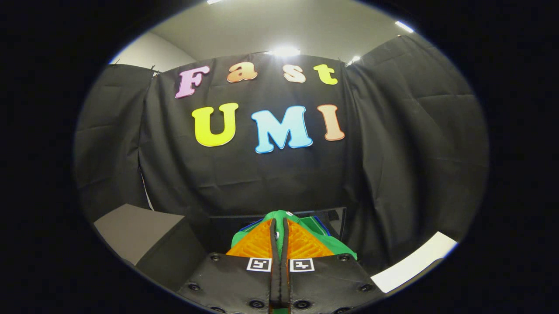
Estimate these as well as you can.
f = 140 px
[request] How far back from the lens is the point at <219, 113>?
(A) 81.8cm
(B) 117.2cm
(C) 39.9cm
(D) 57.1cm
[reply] A
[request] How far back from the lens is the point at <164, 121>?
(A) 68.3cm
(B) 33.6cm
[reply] A
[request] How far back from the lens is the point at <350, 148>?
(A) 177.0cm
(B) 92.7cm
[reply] B
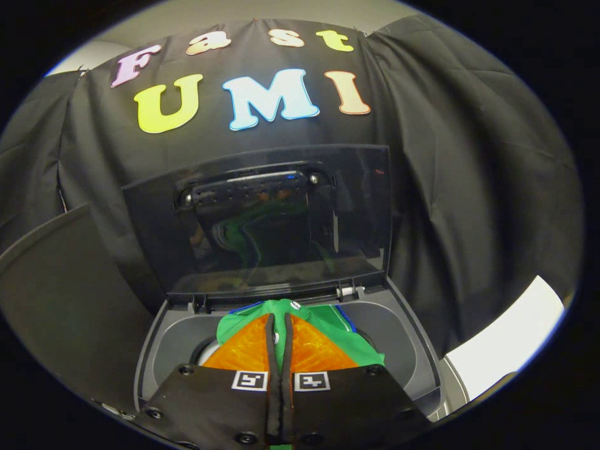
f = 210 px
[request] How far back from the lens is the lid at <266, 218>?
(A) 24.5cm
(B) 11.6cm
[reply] A
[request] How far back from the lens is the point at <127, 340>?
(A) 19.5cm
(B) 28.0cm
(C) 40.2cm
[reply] A
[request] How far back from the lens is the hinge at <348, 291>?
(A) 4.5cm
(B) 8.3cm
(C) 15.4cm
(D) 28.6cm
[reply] D
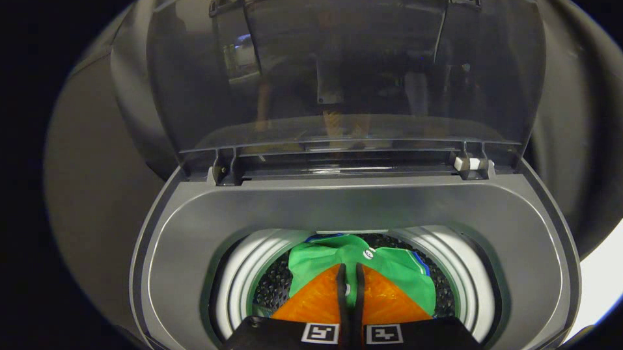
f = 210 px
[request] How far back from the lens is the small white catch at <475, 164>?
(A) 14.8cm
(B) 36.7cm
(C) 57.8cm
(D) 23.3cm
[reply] A
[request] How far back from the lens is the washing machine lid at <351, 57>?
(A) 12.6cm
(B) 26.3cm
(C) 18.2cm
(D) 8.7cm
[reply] A
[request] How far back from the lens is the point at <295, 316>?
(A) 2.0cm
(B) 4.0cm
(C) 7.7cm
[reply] C
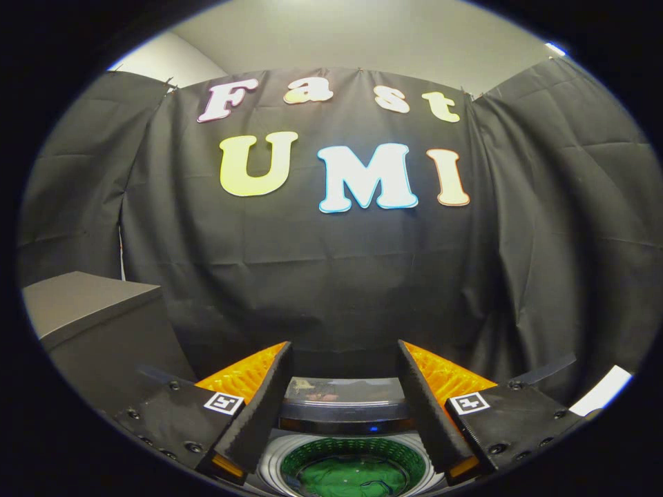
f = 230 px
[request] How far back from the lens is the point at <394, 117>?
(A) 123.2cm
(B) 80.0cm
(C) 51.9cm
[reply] B
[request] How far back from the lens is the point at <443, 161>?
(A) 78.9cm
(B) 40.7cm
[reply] A
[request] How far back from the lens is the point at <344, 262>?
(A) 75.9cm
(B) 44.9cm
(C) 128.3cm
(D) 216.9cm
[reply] A
